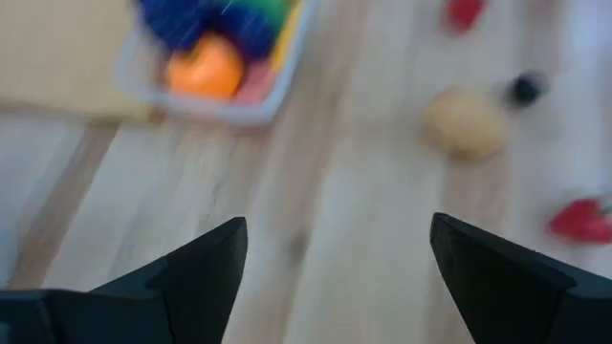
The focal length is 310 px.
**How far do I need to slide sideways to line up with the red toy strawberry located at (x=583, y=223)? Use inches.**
Roughly 6.7 in to the right for the red toy strawberry located at (x=583, y=223).

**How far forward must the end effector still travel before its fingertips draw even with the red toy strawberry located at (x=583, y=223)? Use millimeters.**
That'd be 83 mm.

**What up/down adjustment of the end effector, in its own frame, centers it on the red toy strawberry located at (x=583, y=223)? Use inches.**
For the arm to point straight at the red toy strawberry located at (x=583, y=223), its up/down shift in the end effector's frame is 1.7 in down.

